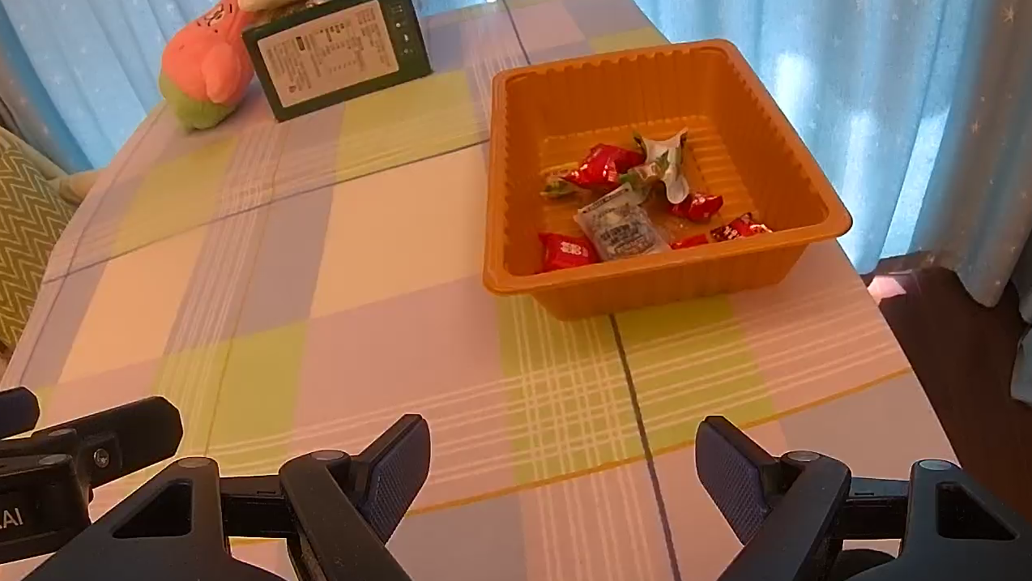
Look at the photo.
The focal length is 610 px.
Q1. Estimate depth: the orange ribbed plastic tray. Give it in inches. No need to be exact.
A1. 18

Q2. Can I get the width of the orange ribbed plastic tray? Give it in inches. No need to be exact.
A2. 8

